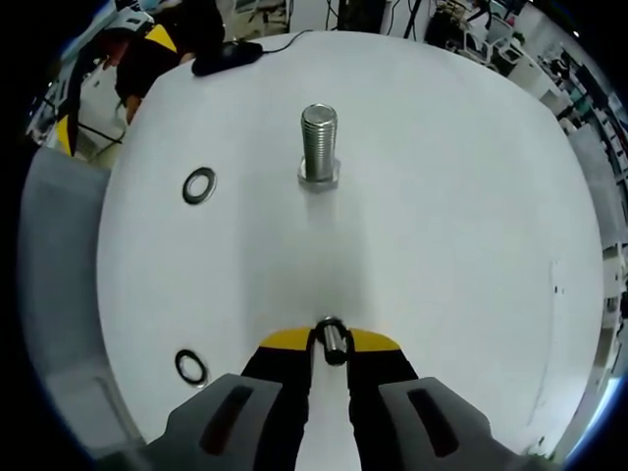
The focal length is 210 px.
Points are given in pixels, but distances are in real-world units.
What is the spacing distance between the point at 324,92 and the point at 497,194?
0.210 metres

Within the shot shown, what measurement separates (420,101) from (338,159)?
140 mm

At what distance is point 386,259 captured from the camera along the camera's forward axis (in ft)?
0.466

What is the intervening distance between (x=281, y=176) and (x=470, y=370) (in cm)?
23.5

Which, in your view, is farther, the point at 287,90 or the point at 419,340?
the point at 287,90

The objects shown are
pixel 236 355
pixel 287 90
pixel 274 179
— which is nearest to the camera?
pixel 236 355

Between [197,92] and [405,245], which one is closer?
[405,245]

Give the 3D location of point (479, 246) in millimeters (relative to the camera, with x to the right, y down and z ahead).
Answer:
(139, 7, 145)

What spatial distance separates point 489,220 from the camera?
0.150 metres

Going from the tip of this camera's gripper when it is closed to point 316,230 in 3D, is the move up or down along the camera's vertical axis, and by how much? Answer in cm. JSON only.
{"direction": "up", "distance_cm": 6.8}

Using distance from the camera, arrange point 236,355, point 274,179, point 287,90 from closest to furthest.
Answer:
point 236,355
point 274,179
point 287,90

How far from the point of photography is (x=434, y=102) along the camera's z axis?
0.181 metres

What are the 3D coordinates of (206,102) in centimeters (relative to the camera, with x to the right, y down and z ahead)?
(-13.4, -16.0, 17.7)

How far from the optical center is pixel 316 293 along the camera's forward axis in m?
0.136

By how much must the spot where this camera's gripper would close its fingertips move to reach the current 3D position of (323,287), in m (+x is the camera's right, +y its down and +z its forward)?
(-0.002, -0.030, 0.012)

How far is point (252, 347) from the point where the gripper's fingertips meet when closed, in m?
0.054

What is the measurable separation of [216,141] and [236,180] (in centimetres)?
5.5

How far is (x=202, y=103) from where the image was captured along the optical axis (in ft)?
0.582

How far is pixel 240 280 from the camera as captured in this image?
13.7 centimetres

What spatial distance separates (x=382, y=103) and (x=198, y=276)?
23.3 cm

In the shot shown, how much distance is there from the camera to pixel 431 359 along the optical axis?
125 millimetres

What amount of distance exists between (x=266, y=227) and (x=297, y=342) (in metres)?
0.087

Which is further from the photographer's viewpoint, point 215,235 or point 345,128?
point 345,128

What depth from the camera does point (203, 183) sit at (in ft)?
0.504

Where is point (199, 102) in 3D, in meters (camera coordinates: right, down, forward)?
(-0.145, -0.164, 0.178)

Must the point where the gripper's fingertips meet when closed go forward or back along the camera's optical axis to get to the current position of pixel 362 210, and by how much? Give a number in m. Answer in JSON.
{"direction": "forward", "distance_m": 0.024}

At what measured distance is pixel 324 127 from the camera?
0.091 meters
